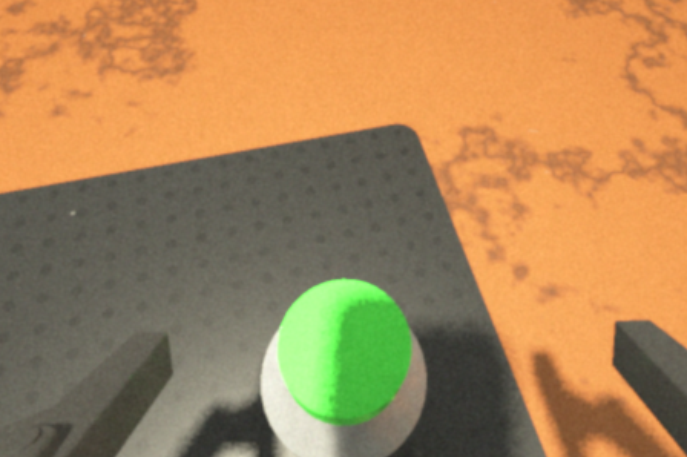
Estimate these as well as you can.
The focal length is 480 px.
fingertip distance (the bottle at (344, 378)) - 1.5 centimeters
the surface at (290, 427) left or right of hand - left
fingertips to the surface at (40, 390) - left: 13.9 centimeters, then down: 7.1 centimeters, then forward: 8.3 centimeters
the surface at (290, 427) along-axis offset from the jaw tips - 1.7 centimeters
